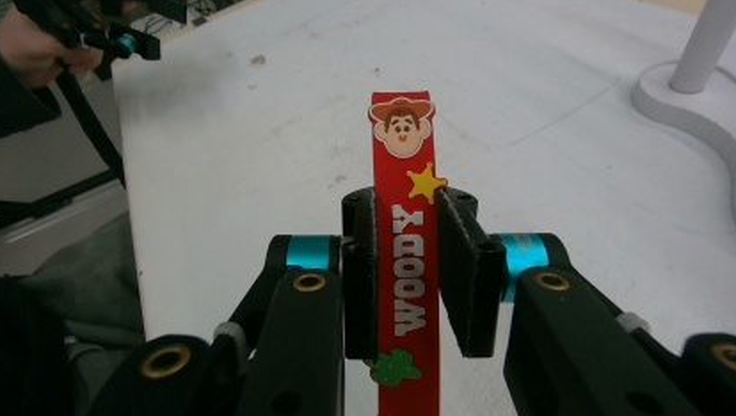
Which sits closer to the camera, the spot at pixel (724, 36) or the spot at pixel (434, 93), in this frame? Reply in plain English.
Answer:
The spot at pixel (724, 36) is the nearer one.
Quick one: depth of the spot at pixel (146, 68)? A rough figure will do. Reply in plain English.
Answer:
Around 499 millimeters.
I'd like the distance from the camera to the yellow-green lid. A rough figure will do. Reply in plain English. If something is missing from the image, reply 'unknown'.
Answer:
unknown
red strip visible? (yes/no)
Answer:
yes
